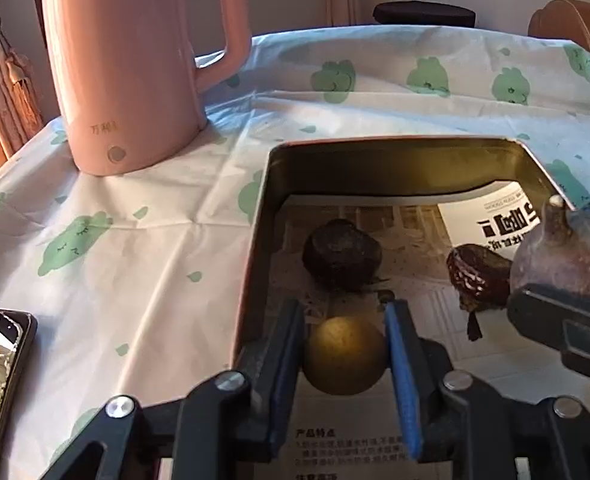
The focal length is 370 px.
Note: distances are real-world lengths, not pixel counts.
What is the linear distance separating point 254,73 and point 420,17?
1.726 m

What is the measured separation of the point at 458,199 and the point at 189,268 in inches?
6.49

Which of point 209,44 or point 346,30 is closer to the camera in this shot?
point 346,30

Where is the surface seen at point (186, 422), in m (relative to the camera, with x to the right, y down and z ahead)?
(-0.023, 0.038, 0.067)

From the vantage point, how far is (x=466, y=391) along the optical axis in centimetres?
7.1

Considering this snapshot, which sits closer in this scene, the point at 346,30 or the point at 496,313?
the point at 496,313

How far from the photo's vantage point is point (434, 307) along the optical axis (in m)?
0.161

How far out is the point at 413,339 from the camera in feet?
0.304

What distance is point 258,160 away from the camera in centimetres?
27.0

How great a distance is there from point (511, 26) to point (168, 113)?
245.0cm

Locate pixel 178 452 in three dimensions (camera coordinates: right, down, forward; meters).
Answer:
(-0.023, 0.040, 0.059)

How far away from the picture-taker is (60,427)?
0.132 m

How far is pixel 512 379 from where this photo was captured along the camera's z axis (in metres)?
0.127

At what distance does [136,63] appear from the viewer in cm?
24.5

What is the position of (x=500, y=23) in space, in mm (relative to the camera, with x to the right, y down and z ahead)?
(1295, -1402, 1792)

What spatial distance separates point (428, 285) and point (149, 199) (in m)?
0.197

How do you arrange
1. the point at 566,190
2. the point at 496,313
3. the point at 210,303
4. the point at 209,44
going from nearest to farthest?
the point at 496,313
the point at 210,303
the point at 566,190
the point at 209,44

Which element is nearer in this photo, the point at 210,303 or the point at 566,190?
the point at 210,303

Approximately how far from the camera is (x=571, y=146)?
0.824 ft

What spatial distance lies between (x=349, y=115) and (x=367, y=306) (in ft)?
0.630

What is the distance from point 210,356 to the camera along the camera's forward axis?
0.157 meters

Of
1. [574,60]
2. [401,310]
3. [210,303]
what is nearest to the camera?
[401,310]

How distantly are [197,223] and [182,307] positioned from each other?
6.4 cm
